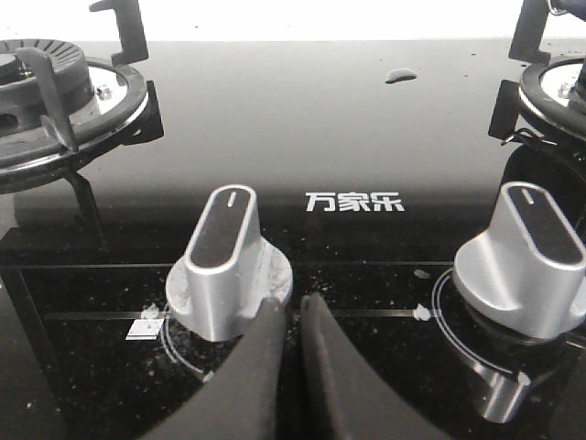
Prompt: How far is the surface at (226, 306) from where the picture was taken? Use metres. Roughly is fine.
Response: 0.13

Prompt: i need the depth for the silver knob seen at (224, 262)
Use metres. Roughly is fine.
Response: 0.13

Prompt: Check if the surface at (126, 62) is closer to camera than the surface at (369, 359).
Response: No.

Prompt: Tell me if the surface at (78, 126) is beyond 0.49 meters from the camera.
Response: No.

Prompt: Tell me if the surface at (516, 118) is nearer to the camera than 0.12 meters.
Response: No.

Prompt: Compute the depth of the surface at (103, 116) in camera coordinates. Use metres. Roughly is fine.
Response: 0.27

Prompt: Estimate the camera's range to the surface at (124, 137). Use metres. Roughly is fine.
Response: 0.28

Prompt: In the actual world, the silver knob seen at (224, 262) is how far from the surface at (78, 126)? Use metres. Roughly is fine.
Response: 0.18

